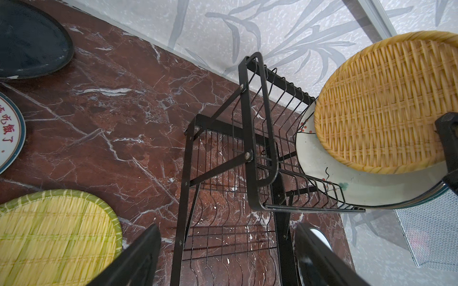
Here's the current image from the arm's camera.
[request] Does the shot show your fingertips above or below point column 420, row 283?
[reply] The fingertips appear above point column 420, row 283 in the shot.
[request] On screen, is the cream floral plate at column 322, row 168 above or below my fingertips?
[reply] In the photo, the cream floral plate at column 322, row 168 is above the fingertips.
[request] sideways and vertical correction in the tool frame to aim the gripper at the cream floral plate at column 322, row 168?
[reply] To line the gripper up with the cream floral plate at column 322, row 168 in its own frame, it should move 17.2 centimeters to the right and 8.4 centimeters down.
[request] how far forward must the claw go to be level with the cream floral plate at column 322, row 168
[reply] 17.7 centimeters or so.
